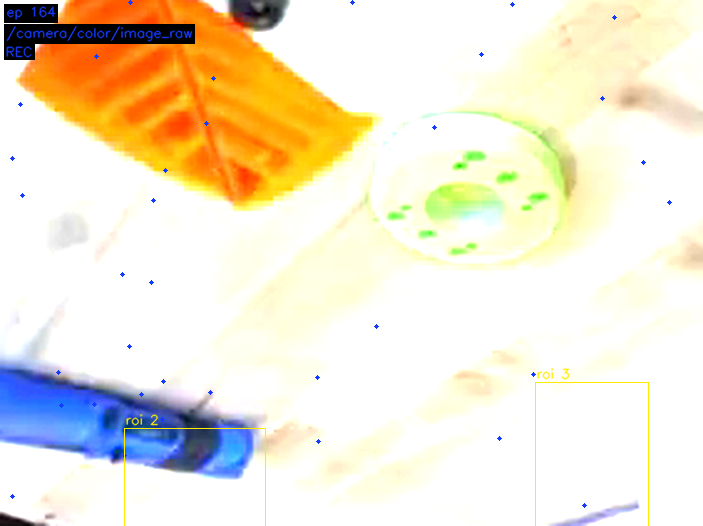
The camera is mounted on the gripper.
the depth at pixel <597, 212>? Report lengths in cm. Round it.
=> The distance between the lens and pixel <597, 212> is 44 centimeters.
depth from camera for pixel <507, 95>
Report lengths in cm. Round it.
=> In this image, the depth of pixel <507, 95> is roughly 38 centimeters.
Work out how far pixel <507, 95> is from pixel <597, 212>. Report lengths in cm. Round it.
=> Going straight from pixel <507, 95> to pixel <597, 212> covers 9 centimeters.
